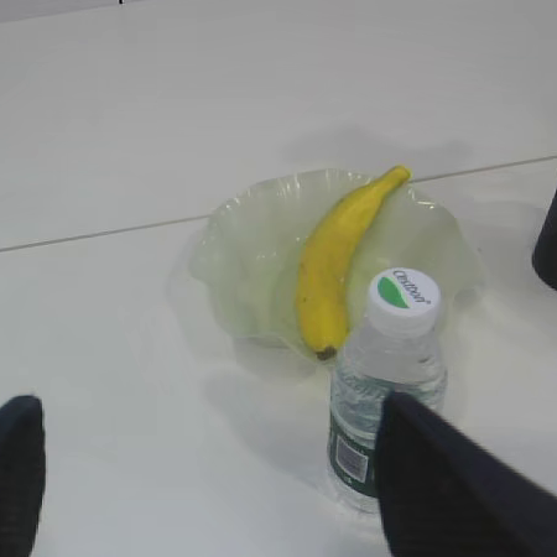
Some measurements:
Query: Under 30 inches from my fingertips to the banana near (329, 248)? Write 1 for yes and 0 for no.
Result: 1
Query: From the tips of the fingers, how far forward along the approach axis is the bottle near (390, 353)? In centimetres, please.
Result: The approach depth from the fingertips to the bottle near (390, 353) is about 16.1 centimetres.
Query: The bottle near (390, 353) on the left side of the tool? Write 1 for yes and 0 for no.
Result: 0
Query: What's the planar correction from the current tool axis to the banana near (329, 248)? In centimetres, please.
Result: Aligning the claw with the banana near (329, 248) in the tool frame takes 10.4 centimetres right and 8.4 centimetres down.
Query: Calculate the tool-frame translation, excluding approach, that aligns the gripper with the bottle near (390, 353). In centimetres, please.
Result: To line the gripper up with the bottle near (390, 353) in its own frame, it should move 8.9 centimetres right and 6.7 centimetres down.
